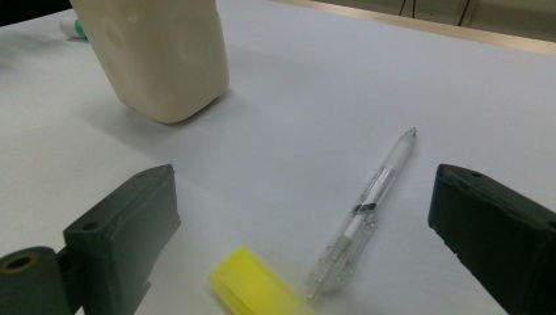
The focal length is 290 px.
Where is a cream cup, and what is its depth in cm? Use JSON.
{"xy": [158, 53], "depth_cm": 18.6}
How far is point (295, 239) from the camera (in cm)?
15.5
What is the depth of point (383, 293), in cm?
13.3
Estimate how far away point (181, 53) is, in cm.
19.9
